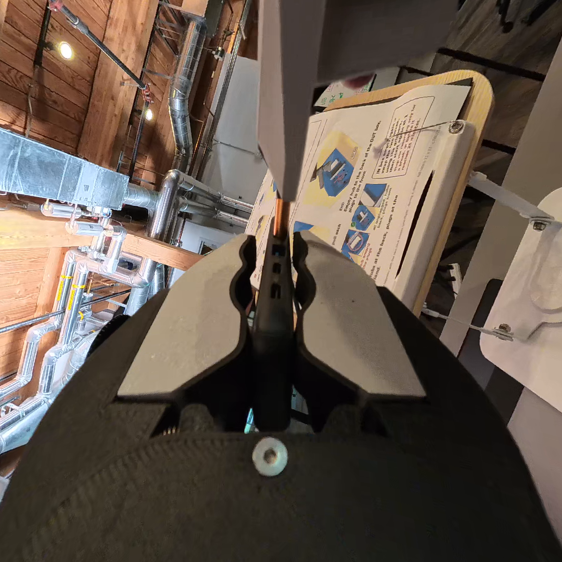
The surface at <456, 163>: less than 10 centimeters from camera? no
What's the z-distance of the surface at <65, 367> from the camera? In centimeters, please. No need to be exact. It's about 286 centimeters away.
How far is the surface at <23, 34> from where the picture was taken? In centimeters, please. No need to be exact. Maybe 190 centimeters.
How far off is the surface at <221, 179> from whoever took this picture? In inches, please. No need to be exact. Approximately 176 inches.
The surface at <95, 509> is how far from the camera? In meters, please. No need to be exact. I'd estimate 0.05 meters.
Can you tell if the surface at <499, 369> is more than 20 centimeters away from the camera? yes
